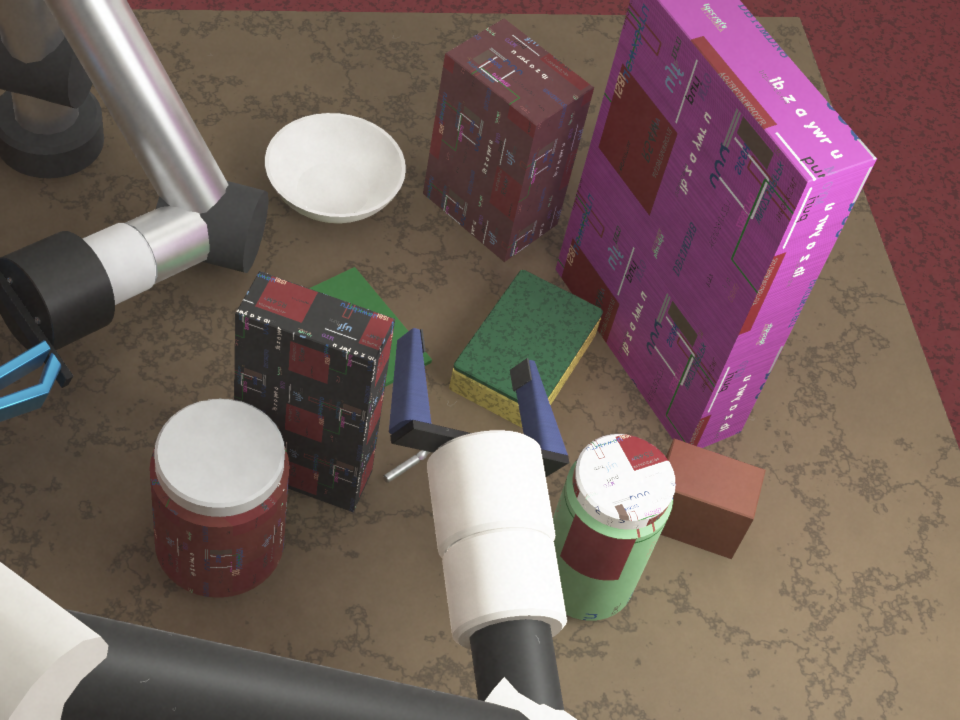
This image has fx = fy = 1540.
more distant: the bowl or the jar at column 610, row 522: the bowl
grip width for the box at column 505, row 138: 0.113 meters
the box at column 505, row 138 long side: 0.170 meters
